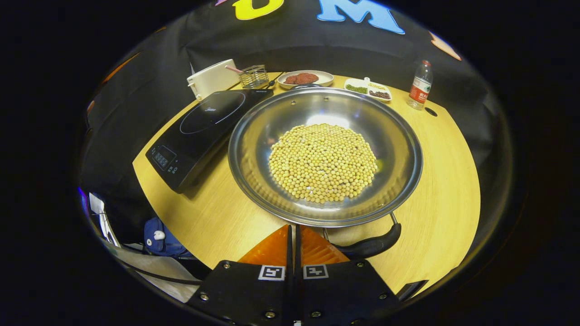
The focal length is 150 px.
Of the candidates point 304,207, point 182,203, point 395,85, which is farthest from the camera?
point 395,85

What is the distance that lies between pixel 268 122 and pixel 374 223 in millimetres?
248

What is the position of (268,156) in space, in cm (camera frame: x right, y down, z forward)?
(-3.6, -1.7, 23.2)

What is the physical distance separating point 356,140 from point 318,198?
138mm

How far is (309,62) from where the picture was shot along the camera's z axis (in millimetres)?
490

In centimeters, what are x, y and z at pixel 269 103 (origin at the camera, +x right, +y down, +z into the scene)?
(-3.9, -12.8, 23.8)

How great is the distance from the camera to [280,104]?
0.247 meters

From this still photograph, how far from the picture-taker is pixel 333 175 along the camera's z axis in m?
0.203

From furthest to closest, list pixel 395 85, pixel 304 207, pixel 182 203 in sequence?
pixel 395 85
pixel 182 203
pixel 304 207

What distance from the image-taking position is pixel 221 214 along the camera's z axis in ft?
0.643

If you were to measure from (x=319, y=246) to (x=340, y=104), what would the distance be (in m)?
0.270

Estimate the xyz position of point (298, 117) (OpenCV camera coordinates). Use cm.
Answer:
(1.4, -10.8, 26.7)

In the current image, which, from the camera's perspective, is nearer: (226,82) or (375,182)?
(375,182)

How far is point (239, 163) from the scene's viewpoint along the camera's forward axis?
17.6 cm

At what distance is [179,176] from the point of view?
0.608 ft

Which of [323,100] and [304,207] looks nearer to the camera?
[304,207]

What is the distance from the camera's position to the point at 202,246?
162 mm

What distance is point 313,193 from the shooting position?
19.2 centimetres

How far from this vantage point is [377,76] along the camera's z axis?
41.5 centimetres

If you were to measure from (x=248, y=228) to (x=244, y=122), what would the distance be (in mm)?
181

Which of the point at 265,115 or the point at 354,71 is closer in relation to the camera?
the point at 265,115

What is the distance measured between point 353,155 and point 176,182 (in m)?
0.291

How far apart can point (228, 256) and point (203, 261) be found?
0.051 meters
